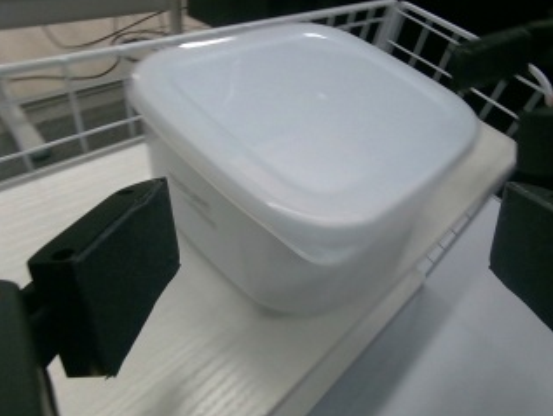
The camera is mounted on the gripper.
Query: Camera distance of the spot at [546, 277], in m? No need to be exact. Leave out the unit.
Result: 0.08
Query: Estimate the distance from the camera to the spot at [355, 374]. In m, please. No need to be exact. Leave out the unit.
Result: 0.35
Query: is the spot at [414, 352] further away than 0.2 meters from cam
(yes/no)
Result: Yes
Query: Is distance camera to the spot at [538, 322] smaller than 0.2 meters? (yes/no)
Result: No
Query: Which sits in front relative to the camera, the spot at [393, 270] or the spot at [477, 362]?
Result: spot at [393, 270]
